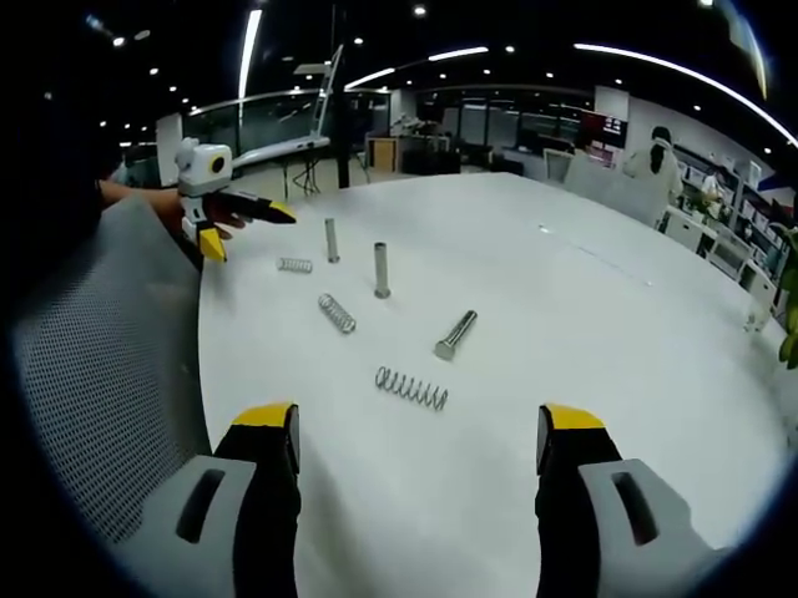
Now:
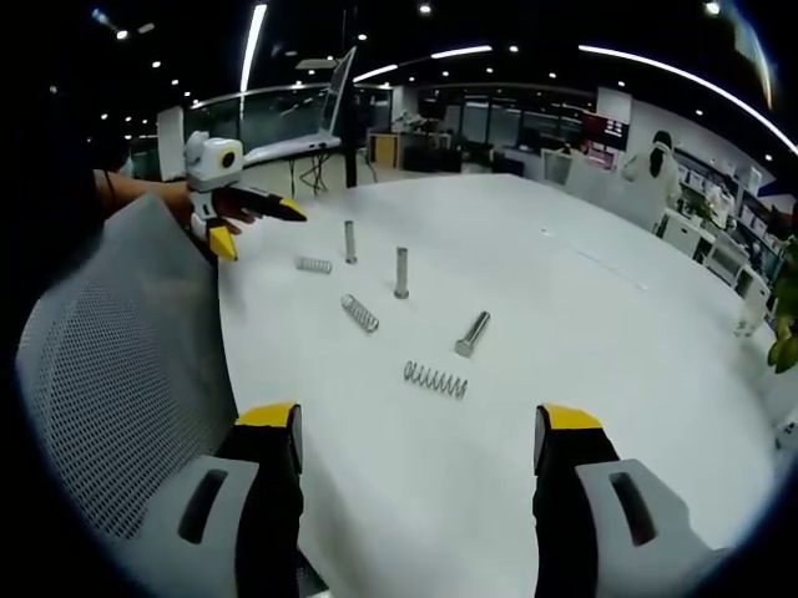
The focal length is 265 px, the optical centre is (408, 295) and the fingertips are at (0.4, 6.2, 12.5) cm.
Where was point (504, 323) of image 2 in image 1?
[493, 321]
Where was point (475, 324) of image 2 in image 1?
[460, 324]
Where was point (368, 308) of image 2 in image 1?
[346, 308]
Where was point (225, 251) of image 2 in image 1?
[214, 252]
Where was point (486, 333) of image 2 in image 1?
[471, 332]
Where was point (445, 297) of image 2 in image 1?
[430, 295]
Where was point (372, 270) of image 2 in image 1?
[353, 269]
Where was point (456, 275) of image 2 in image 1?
[444, 273]
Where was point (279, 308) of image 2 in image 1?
[258, 309]
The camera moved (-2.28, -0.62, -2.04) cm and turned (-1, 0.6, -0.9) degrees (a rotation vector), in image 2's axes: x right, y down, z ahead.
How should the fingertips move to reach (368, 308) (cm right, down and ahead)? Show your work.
In image 1: (346, 308)
Lens distortion: small
With the camera's turn undone = (346, 308) rotated by (1, -0.6, 0.9) degrees = (343, 302)
Disparity in x = 343 − 368 = -25 px
Pixels from centre = 343 − 408 = -65 px
Depth = (focal length × move right − pixels from centre × move ahead) ÷ disparity = (265 × (-2.28) − (-65) × (-2.04)) ÷ (-25) = (-604.2 − 132.6) ÷ (-25) = -736.8 ÷ (-25) = 29.5 cm
Right of the camera = (x − centre x) × depth ÷ focal length = (368 − 408) × 29.5 ÷ 265 = -4.5 cm
Down from the camera = (y − centre y) × depth ÷ focal length = (308 − 295) × 29.5 ÷ 265 = 1.4 cm
From the fingertips = (right, down, depth) − fingertips = (-4.5, 1.4, 29.5) − (0.4, 6.2, 12.5) = (-4.9, -4.8, 17.0) cm
Would closing now pinch that exact spot? no
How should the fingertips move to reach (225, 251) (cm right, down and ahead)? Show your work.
In image 1: (214, 252)
Lens distortion: too large to triangulate
Depth ≈ 24.3 cm
Right of the camera ≈ -20.7 cm
Down from the camera ≈ -5.0 cm
From the fingertips = (right, down, depth) − fingertips = (-20.7, -5.0, 24.3) − (0.4, 6.2, 12.5) = (-21.1, -11.2, 11.8) cm
Would closing now pinch that exact spot? no
